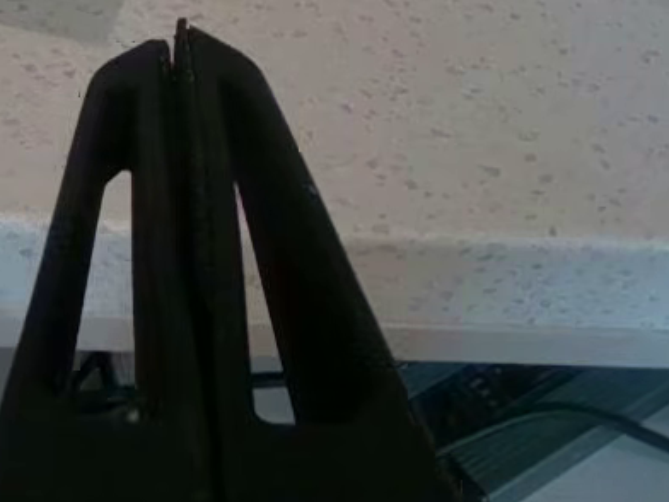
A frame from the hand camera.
Input: Give me the range from the camera to the spot at pixel (654, 256). Roughly is fine. Tell me briefly.
Output: It's 33 cm away.
Input: Give me the range from the camera to the spot at pixel (546, 145). Roughly is fine. Tell me briefly.
Output: It's 34 cm away.
Input: Give me the range from the camera to the spot at pixel (7, 188). Roughly is fine. Tell me briefly.
Output: It's 28 cm away.
Input: Give me the range from the camera to the spot at pixel (586, 330). Roughly is fine. Tell me briefly.
Output: It's 35 cm away.
